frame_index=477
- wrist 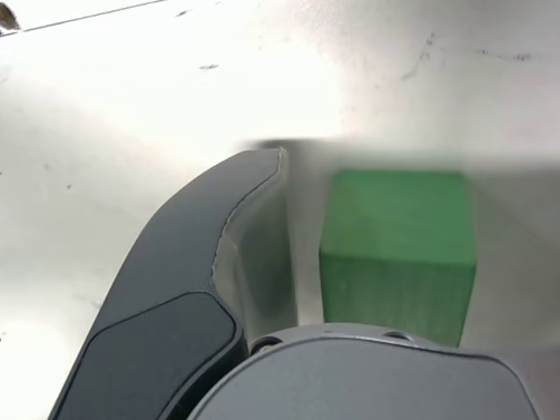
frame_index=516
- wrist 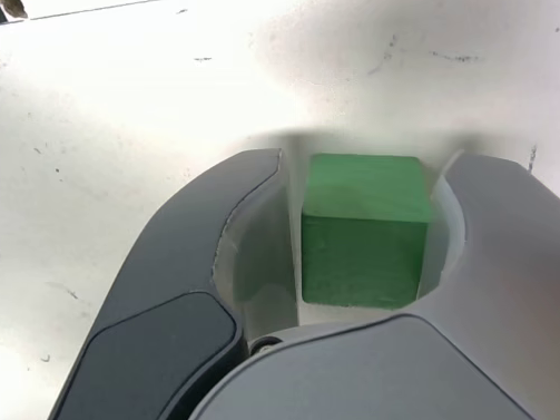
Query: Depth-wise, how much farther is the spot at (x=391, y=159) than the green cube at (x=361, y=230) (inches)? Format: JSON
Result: {"value_in": 1.3}
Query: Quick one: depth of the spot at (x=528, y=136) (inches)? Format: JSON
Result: {"value_in": 5.9}
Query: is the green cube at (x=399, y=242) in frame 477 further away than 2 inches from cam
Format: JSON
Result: {"value": true}
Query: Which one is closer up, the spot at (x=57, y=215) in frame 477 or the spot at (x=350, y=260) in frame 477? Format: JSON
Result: {"value": "spot at (x=350, y=260) in frame 477"}
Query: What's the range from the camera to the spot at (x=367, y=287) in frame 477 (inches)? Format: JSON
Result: {"value_in": 4.6}
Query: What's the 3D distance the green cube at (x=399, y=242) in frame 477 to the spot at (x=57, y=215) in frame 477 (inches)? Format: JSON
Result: {"value_in": 6.0}
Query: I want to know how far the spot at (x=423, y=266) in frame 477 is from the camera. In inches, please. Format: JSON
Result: {"value_in": 4.3}
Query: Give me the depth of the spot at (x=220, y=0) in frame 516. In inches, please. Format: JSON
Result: {"value_in": 5.4}
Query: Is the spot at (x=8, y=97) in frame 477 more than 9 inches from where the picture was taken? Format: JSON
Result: {"value": false}
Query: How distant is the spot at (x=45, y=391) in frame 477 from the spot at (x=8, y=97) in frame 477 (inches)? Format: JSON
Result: {"value_in": 10.0}
